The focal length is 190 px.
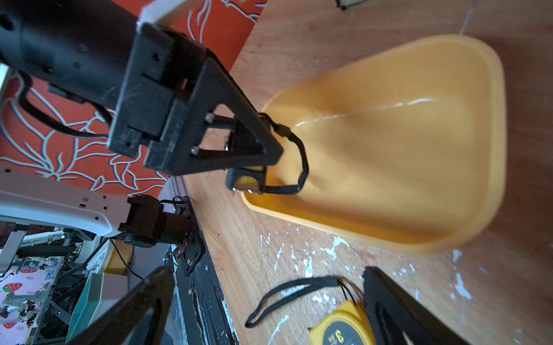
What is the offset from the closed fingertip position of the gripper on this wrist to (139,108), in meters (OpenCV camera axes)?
(-0.066, -0.079, 0.002)

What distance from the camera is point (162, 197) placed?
0.680 meters

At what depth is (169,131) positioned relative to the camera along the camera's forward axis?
0.103 metres

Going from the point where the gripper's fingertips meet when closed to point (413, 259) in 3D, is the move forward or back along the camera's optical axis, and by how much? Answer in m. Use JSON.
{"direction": "forward", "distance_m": 0.076}

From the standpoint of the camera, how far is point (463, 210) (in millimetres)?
160

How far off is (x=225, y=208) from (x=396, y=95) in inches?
13.11

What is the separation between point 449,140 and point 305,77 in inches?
9.67

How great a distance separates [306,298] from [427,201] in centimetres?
16.1

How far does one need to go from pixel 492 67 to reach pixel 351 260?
0.182 meters

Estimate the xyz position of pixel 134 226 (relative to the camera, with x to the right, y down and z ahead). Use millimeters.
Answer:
(-251, 101, 358)

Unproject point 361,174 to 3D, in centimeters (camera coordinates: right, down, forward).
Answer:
(10.6, 0.7, 22.5)

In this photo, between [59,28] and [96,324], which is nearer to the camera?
[96,324]

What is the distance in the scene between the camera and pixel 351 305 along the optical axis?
0.575 ft

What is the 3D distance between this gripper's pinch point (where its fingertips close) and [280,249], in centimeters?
18.5

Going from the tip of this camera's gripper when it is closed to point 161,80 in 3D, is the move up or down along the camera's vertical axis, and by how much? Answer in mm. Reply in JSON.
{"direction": "up", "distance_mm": 93}

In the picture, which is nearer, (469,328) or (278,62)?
(469,328)

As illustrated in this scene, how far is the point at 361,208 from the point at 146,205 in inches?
15.41

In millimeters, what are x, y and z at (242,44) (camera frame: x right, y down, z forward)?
(-96, -390, 650)

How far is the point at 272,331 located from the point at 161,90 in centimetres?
27.3

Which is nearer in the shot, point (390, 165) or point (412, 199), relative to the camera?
point (412, 199)

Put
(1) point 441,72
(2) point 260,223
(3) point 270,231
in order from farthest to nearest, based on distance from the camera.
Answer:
(2) point 260,223 → (3) point 270,231 → (1) point 441,72

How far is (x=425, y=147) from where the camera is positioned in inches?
7.54

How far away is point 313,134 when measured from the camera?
11.66 inches

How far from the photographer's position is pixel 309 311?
8.59 inches

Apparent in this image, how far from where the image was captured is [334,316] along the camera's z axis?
6.98 inches

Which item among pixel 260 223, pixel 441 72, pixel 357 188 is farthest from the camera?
pixel 260 223

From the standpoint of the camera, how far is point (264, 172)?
0.159 m
